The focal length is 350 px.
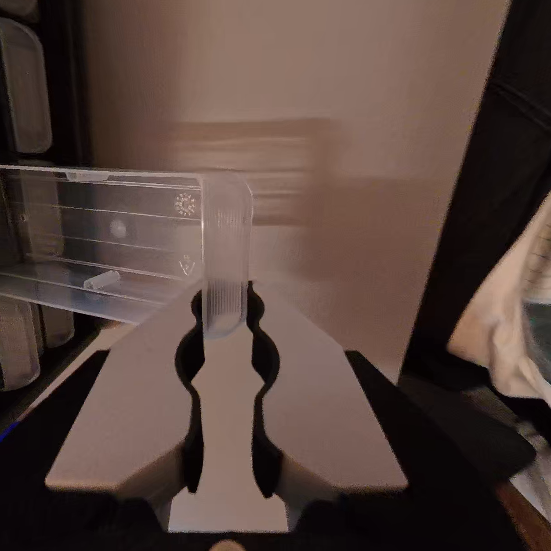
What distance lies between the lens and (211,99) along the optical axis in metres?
0.229

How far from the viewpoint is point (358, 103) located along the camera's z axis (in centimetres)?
23.1

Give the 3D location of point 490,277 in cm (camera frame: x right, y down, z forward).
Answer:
(17.2, 0.6, 32.0)

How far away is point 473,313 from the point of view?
34.1cm

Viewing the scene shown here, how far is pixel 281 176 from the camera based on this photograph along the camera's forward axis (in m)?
0.242

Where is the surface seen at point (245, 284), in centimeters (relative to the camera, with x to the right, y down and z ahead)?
(-1.2, 0.4, 13.0)

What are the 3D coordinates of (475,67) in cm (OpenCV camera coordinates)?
(10.5, -11.0, 22.6)

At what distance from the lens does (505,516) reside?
6.1 centimetres

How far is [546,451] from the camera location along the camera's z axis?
501mm

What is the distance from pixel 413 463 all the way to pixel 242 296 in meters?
0.079

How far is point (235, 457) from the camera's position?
31.5cm

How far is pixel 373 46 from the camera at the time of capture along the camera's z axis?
0.730ft

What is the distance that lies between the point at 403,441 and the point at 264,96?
0.697 feet

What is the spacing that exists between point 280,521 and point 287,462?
352 mm

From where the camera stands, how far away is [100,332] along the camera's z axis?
0.277 m
